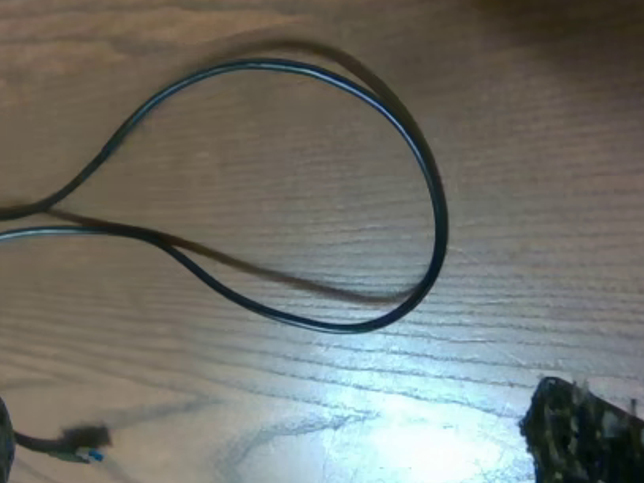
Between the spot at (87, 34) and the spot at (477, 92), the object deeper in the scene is the spot at (87, 34).
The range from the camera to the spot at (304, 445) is 9.9 in.
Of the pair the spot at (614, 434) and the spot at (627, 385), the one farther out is the spot at (627, 385).
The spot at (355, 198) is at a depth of 9.0 in.
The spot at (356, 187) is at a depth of 9.0 in.
